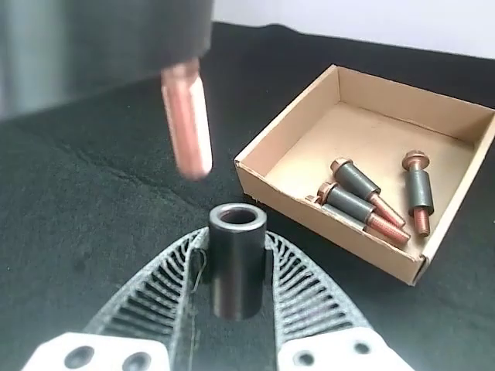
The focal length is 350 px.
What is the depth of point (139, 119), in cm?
41.8
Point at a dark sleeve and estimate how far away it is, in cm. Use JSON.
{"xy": [237, 263], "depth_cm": 11.8}
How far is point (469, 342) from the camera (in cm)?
21.2
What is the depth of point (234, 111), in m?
0.394
